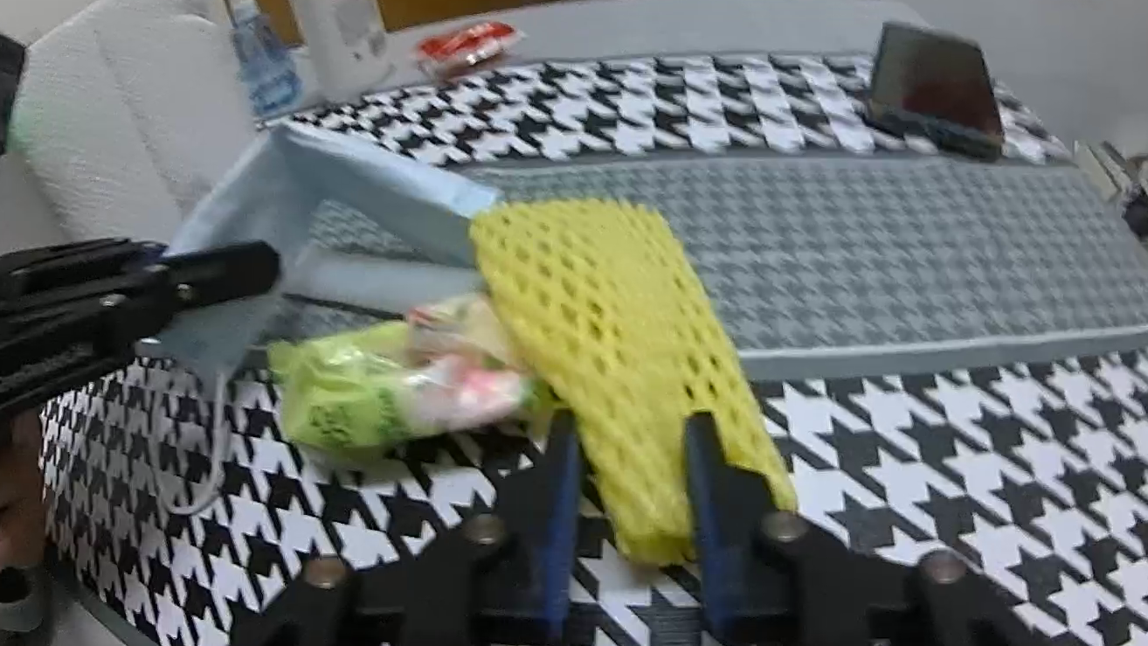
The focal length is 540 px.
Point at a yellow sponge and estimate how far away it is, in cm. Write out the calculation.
Position in the image: (598, 295)
Edge pixels: (561, 399), (718, 321)
Span in the image = √((718 - 561)² + (399 - 321)²) = 175 px
Real span ≈ 4.5 cm
Depth = focal length × real span / span in the image = 540 × 4.5 / 175 = 13.9 cm
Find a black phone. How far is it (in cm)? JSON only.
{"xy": [934, 89], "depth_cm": 25.1}
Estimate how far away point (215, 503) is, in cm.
13.0
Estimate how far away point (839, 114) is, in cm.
25.6
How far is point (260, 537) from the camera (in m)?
0.123
